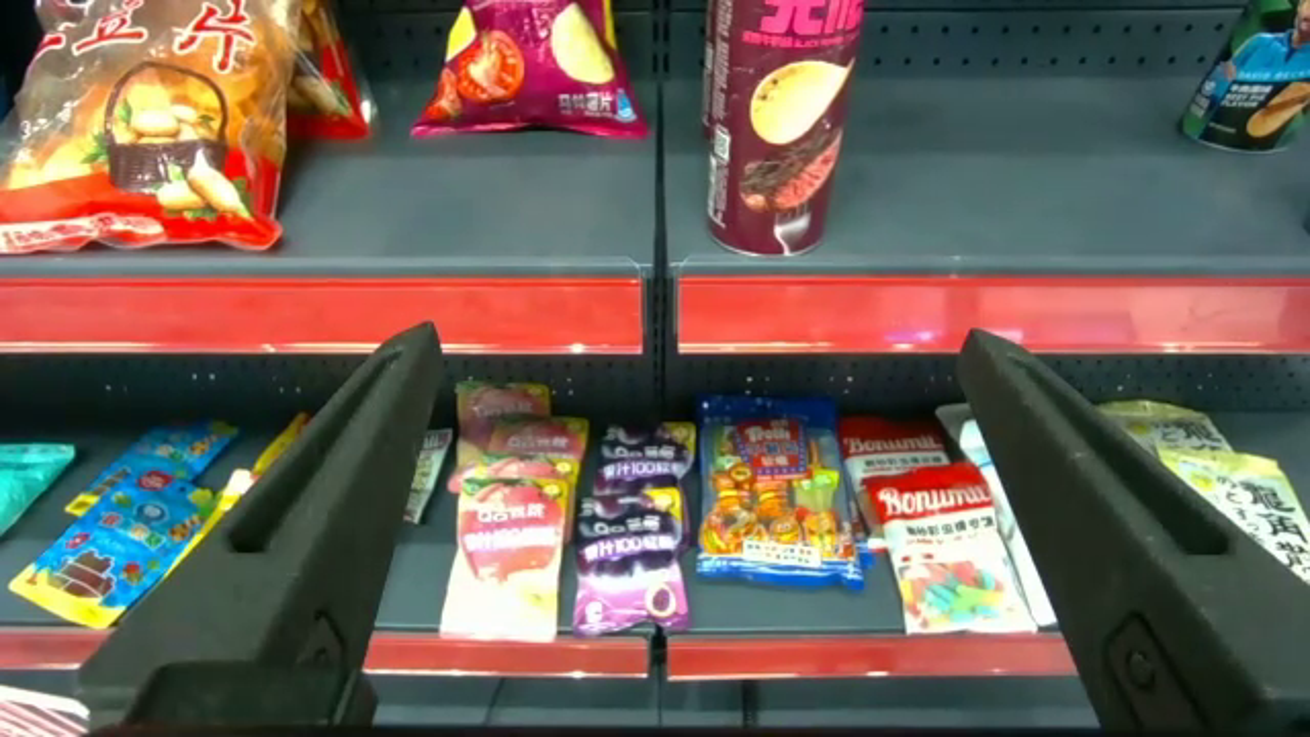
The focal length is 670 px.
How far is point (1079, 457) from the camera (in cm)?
9.1
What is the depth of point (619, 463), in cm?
74.9
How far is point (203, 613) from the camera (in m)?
0.068
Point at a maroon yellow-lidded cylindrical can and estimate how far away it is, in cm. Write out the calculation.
Position in the image: (778, 123)
Endpoints: (710, 124), (843, 128)
Size in the image = √((843 - 710)² + (128 - 124)²) = 133 px
Actual size ≈ 6.4 cm
Distance from the camera = focal length × actual size / size in the image = 670 × 6.4 / 133 = 32.2 cm
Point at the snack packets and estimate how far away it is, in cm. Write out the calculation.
Position in the image: (623, 543)
Endpoints: (576, 527), (688, 530)
Size in the image = √((688 - 576)² + (530 - 527)²) = 112 px
Actual size ≈ 11.7 cm
Distance from the camera = focal length × actual size / size in the image = 670 × 11.7 / 112 = 70.0 cm
